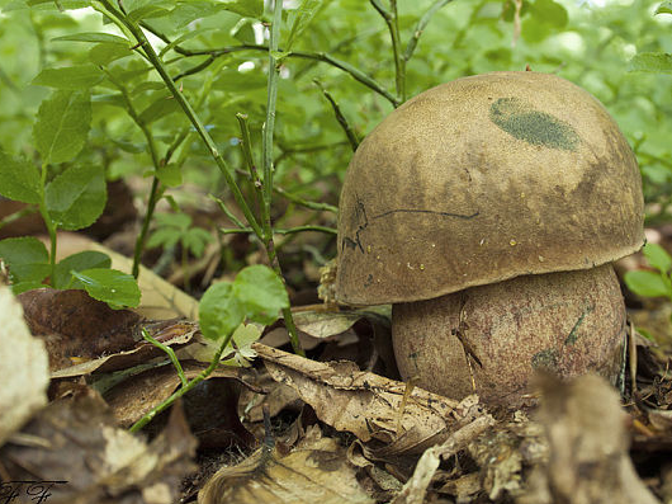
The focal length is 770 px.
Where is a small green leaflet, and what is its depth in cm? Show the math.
Pixel: (242, 301)
Edges: (199, 321), (282, 283)
Apparent size = sqrt((282 - 199)^2 + (321 - 283)^2) = 91 px
Real size ≈ 2.3 cm
Distance = focal length * real size / apparent size = 770 * 2.3 / 91 = 19.5 cm
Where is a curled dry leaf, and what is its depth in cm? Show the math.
Pixel: (370, 403)
Edges: (254, 347), (452, 431)
Apparent size = sqrt((452 - 254)^2 + (431 - 347)^2) = 215 px
Real size ≈ 6.8 cm
Distance = focal length * real size / apparent size = 770 * 6.8 / 215 = 24.4 cm
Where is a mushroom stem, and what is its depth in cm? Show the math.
Pixel: (512, 335)
Edges: (396, 356), (624, 315)
Apparent size = sqrt((624 - 396)^2 + (356 - 315)^2) = 232 px
Real size ≈ 7.5 cm
Distance = focal length * real size / apparent size = 770 * 7.5 / 232 = 24.9 cm
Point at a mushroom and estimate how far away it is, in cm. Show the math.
Pixel: (493, 234)
Edges: (493, 406), (496, 74)
Apparent size = sqrt((496 - 493)^2 + (406 - 74)^2) = 332 px
Real size ≈ 10.4 cm
Distance = focal length * real size / apparent size = 770 * 10.4 / 332 = 24.1 cm
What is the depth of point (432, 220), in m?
0.232
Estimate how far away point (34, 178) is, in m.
0.258
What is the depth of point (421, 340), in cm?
25.7
